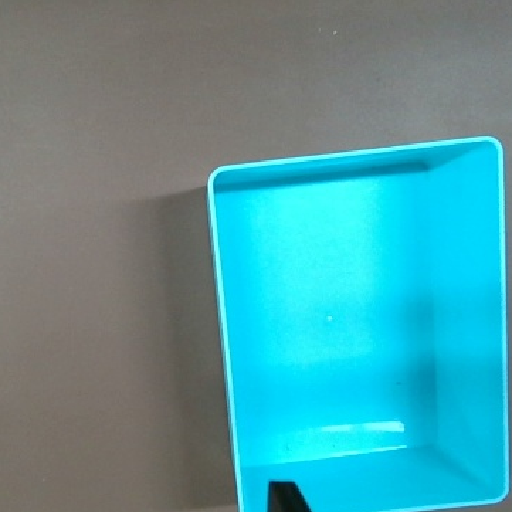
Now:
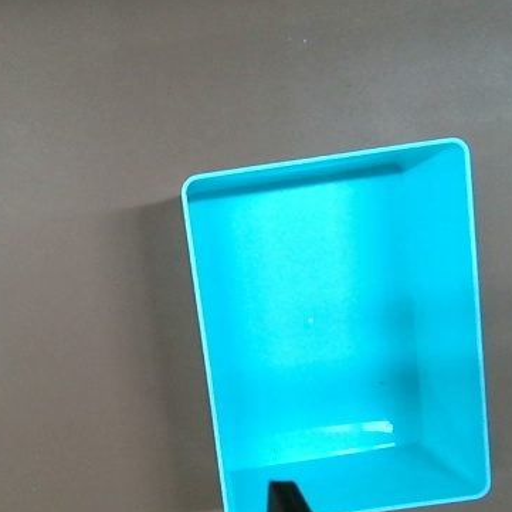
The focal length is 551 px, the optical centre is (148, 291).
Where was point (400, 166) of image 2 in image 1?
[427, 164]
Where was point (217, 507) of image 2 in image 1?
[231, 503]
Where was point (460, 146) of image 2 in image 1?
[493, 145]
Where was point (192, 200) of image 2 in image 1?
[218, 192]
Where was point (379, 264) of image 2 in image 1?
[401, 263]
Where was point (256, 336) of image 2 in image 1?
[274, 332]
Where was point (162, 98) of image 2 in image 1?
[188, 86]
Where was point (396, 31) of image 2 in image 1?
[428, 26]
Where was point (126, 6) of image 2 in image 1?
out of view
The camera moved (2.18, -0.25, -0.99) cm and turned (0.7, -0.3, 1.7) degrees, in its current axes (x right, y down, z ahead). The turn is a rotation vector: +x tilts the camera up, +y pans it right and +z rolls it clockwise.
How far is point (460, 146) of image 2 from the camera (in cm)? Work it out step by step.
Match in image 1: (493, 145)
Lens distortion: too large to triangulate
Estimated depth ~ 47.1 cm
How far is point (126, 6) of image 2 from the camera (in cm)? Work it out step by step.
Match in image 1: out of view, so can't triangulate
Estimated depth ~ 54.2 cm
